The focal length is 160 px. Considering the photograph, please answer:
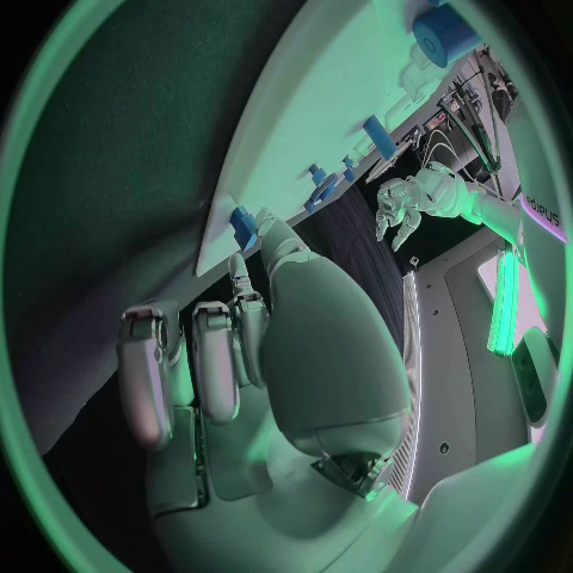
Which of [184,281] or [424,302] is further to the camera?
[424,302]

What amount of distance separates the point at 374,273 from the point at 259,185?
5.680 ft

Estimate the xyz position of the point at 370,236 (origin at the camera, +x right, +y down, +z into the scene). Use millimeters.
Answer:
(1144, -513, 1859)

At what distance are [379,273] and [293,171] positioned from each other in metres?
1.882

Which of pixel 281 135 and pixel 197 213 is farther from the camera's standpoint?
pixel 197 213

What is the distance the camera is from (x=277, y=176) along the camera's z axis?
0.104 m

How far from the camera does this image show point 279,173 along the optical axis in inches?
4.04

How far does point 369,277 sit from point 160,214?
1.602m

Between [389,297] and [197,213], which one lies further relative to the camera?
[389,297]

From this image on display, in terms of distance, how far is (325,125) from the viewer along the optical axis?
0.083 m

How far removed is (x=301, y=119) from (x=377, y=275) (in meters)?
1.851

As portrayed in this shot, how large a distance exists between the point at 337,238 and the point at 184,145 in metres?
1.238

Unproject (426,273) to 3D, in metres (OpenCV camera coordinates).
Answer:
(2.677, -0.187, 2.264)

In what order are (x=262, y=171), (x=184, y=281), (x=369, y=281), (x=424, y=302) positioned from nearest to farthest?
(x=262, y=171)
(x=184, y=281)
(x=369, y=281)
(x=424, y=302)

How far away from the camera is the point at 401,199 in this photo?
0.288 m

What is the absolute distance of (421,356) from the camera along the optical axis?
1.384m

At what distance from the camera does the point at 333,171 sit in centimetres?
23.0

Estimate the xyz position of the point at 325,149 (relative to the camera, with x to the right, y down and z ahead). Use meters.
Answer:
(0.038, -0.097, 0.120)

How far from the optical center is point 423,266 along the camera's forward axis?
246.8 cm

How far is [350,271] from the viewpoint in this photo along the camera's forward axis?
45.27 inches

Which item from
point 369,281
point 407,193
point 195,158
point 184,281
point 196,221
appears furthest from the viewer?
point 369,281

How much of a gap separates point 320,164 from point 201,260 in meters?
0.149

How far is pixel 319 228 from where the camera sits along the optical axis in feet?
3.374
